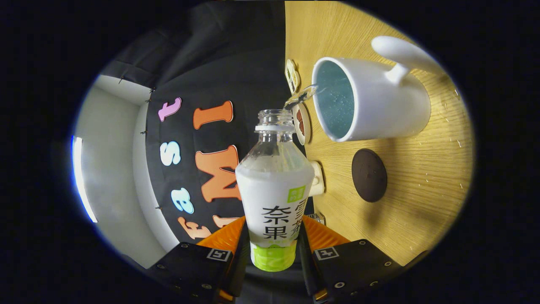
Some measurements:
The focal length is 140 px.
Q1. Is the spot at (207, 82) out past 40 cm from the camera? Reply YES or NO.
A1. YES

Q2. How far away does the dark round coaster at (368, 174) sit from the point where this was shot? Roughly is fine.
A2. 18 cm

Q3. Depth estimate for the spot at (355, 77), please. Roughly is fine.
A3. 5 cm

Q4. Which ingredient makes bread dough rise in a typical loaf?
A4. Yeast

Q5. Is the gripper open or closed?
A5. Closed around a bottle

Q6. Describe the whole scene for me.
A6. A gripper with orange fingers holds a clear-necked bottle with a white label and a bright green base, and its mouth is close to a white mug with a blue-green inside. A wooden surface with a dark round item on it is on the right. On the left, colourful letters stand out against a dark background, next to a pale area with a bright light.

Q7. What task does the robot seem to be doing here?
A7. It seems to be holding a bottle at a mug, as if to pour liquid from one to the other.

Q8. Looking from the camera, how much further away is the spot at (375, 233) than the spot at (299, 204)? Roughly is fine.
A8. 5 cm

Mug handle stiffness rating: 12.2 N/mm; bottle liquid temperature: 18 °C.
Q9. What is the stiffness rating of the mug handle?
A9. The mug handle's stiffness rating is 12.2 N/mm.

